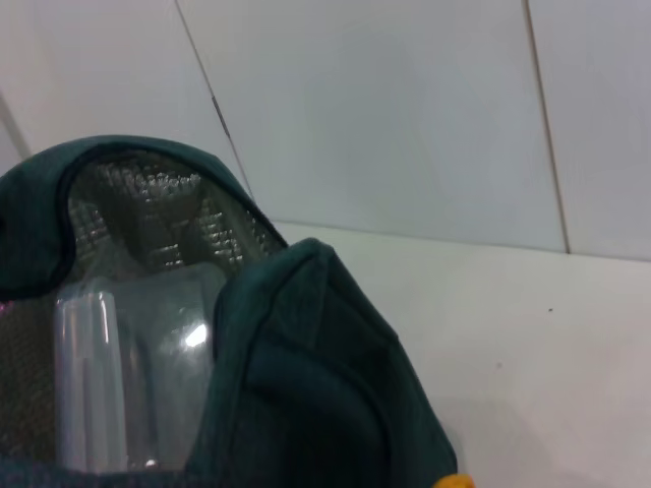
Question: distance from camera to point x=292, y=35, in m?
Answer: 0.539

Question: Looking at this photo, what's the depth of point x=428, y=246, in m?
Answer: 0.535

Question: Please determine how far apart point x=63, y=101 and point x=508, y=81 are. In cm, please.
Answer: 81.4

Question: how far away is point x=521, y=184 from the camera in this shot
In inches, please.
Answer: 17.6

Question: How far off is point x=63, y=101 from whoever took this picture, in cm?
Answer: 100.1

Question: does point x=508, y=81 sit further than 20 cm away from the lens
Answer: yes

